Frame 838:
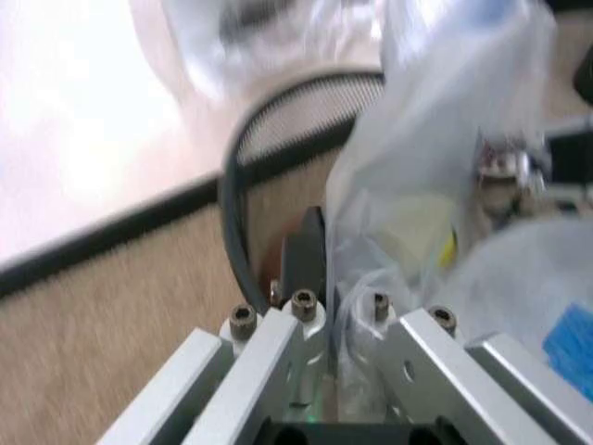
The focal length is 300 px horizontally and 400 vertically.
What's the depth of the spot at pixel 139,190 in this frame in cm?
48cm, roughly.

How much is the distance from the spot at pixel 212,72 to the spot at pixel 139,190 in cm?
It comes to 21cm.

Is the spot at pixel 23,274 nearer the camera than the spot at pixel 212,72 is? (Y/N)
N

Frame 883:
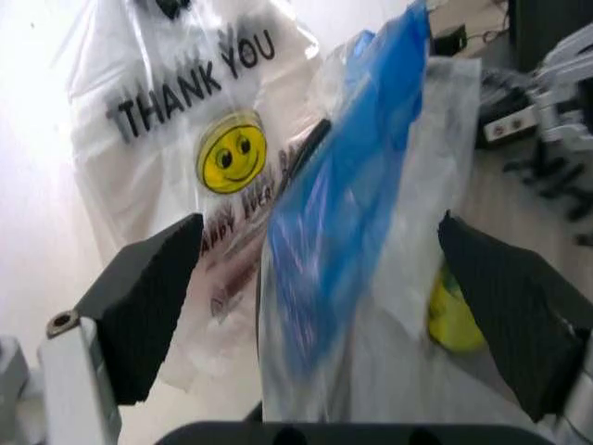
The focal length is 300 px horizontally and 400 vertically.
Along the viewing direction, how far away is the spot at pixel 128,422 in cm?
About 42cm from the camera.

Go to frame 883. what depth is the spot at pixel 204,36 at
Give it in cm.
It's about 38cm away.

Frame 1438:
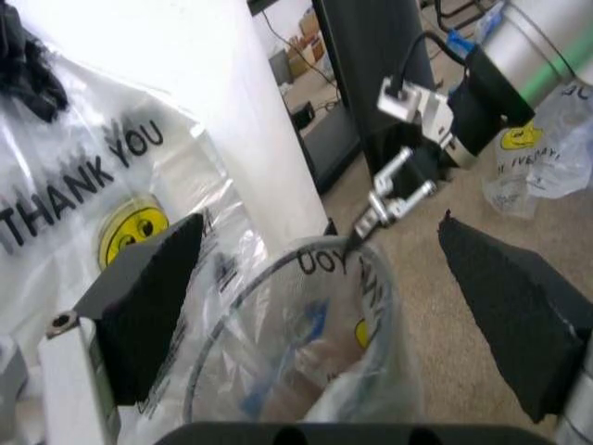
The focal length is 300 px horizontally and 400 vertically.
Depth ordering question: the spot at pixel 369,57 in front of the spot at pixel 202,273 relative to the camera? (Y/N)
N

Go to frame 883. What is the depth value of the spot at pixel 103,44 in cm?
31cm.

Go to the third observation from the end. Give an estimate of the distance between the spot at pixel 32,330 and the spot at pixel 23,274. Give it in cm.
~7cm

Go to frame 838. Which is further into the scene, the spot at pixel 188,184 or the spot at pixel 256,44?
That would be the spot at pixel 188,184.

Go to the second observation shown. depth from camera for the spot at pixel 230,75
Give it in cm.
Roughly 40cm.

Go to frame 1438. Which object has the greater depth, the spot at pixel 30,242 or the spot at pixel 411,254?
The spot at pixel 411,254.

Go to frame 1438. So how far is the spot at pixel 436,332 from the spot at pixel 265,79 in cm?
Around 56cm.

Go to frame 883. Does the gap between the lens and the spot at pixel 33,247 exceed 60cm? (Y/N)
N

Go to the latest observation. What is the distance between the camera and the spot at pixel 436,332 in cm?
54cm, roughly.

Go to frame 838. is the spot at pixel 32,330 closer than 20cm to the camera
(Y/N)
N

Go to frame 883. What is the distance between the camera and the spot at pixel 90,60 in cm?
Approximately 30cm.

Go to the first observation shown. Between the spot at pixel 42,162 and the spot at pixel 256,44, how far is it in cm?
My estimate is 31cm.

